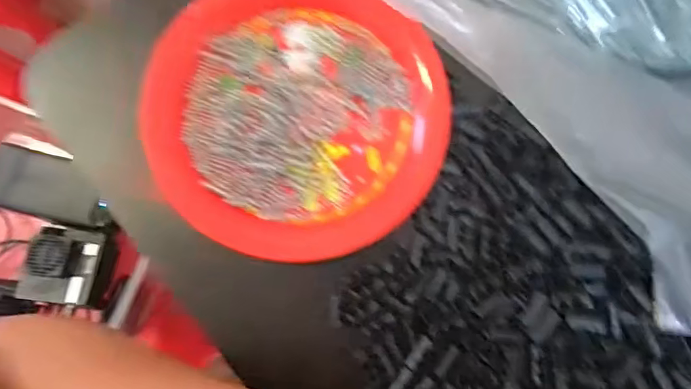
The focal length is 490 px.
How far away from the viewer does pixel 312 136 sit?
28.1 centimetres

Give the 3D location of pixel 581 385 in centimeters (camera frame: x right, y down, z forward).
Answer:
(11.6, 9.3, 23.7)

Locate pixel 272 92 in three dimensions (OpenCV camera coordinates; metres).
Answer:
(-0.043, -0.060, 0.284)

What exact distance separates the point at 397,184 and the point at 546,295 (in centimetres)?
9.7

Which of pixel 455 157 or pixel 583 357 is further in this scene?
pixel 455 157

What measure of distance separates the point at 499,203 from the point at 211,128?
0.551 feet

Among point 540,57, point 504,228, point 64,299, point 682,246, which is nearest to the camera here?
point 682,246

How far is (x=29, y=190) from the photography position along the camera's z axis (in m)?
0.581

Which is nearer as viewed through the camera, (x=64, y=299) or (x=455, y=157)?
(x=455, y=157)

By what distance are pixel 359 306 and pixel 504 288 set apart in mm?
76

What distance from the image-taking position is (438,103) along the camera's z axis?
0.275 m

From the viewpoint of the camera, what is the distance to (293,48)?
29.1 centimetres

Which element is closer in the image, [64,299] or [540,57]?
[540,57]

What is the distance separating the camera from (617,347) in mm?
238

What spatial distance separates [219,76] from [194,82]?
0.58 inches

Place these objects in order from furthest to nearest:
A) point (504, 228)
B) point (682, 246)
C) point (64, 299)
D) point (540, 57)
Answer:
1. point (64, 299)
2. point (504, 228)
3. point (540, 57)
4. point (682, 246)

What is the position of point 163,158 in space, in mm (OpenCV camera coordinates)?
(-100, -20, 271)

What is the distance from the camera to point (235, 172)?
0.904ft

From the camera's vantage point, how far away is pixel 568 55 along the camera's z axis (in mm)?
237

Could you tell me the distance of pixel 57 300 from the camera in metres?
0.503

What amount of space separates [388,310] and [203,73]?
6.79 inches

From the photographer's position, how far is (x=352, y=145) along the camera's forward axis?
0.925 ft

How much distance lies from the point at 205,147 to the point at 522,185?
178mm
